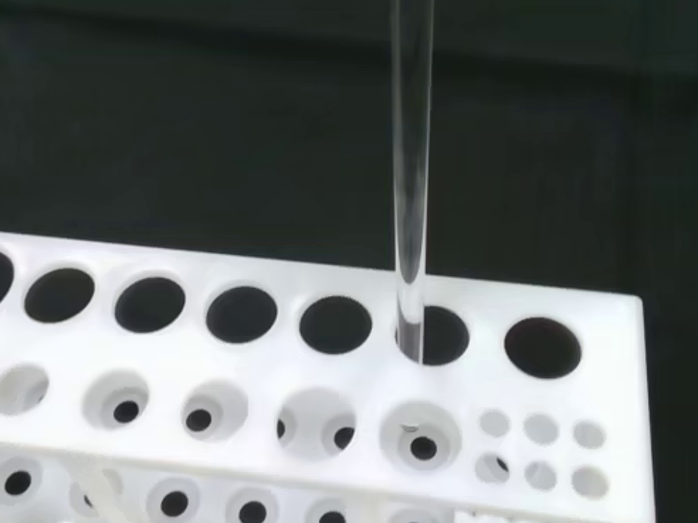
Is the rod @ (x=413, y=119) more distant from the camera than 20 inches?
No.

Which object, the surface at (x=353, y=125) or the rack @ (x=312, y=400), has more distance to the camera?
surface at (x=353, y=125)

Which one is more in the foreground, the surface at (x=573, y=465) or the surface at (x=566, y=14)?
surface at (x=573, y=465)

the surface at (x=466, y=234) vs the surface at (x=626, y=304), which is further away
surface at (x=466, y=234)

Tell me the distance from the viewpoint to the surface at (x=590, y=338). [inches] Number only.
9.8

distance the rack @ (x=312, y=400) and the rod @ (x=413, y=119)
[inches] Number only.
8.5

